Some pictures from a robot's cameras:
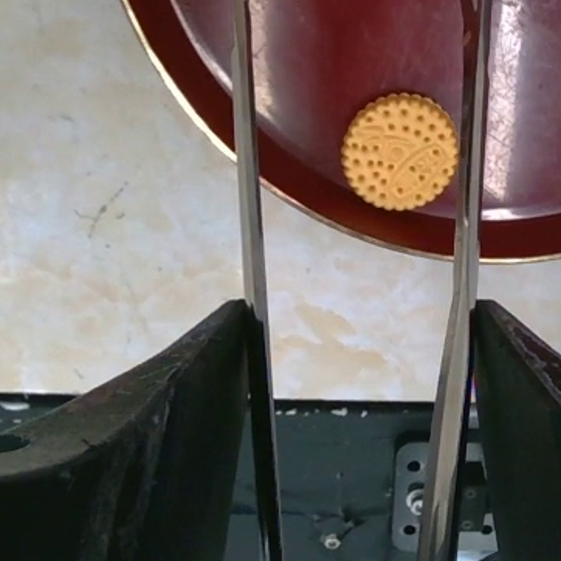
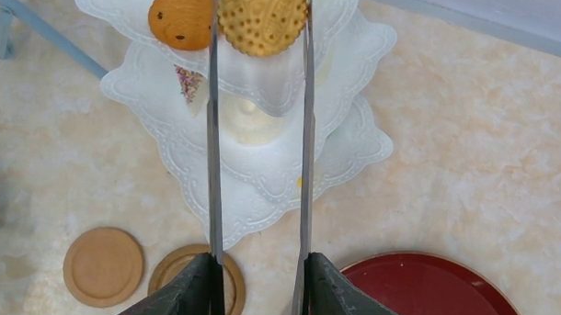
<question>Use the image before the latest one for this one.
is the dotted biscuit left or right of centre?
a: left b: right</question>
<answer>b: right</answer>
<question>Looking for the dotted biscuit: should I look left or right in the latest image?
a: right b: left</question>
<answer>b: left</answer>
